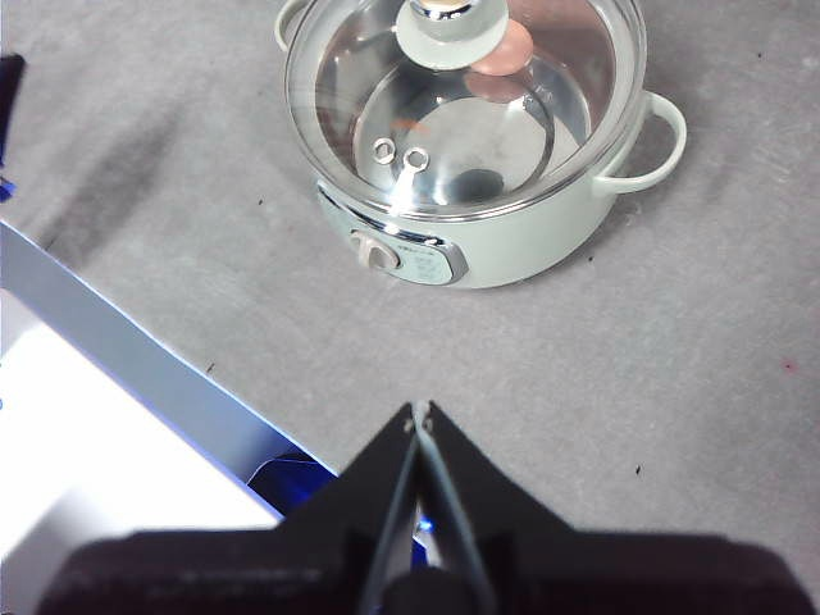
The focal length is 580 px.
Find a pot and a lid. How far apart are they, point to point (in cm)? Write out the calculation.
Pot: pixel (513, 242), depth ≈ 37.9 cm
Lid: pixel (461, 104), depth ≈ 50.2 cm
Offset in the image plane ≈ 13.6 cm
Depth offset = 50.2 − 37.9 = 12.3 cm
Total distance = √(offset in the image plane² + depth offset²) = √(13.6² + 12.3²) = 18.3 cm
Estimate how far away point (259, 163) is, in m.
0.552
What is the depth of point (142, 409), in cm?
48.7
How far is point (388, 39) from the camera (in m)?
0.462
